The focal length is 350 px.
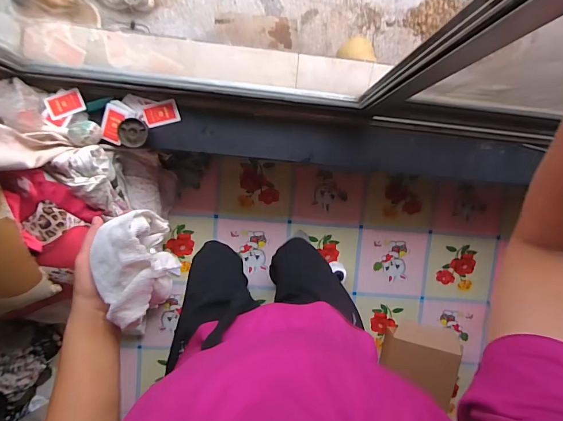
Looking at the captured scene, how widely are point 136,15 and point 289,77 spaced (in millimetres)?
1148

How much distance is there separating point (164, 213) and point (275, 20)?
116.3cm

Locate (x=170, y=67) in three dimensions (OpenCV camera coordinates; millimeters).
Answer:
(-296, -382, 954)

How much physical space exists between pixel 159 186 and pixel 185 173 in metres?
0.107

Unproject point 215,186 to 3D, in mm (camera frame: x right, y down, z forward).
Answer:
(-236, -86, 1255)

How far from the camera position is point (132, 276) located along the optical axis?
39.0 centimetres

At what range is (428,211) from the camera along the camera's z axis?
1334 millimetres

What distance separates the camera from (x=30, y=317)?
3.514 feet

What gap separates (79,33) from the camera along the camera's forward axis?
914 millimetres

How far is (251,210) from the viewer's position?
1.290m

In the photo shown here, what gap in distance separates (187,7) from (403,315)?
68.16 inches

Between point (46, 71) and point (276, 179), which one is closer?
point (46, 71)

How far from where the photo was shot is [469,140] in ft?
3.420

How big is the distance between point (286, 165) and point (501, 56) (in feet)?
2.322

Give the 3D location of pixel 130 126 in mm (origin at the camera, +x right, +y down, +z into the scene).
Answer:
(-387, -216, 917)

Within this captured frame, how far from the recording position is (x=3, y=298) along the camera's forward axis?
79.7 centimetres

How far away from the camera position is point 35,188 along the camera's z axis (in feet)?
2.839

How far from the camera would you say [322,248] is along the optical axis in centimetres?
129.3

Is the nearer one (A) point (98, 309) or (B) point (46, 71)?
(A) point (98, 309)

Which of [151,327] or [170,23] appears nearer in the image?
[151,327]

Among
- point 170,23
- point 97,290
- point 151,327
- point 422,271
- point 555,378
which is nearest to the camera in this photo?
point 555,378

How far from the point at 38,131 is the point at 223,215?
599 mm

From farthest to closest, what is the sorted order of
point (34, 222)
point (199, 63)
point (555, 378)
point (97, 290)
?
point (199, 63), point (34, 222), point (97, 290), point (555, 378)
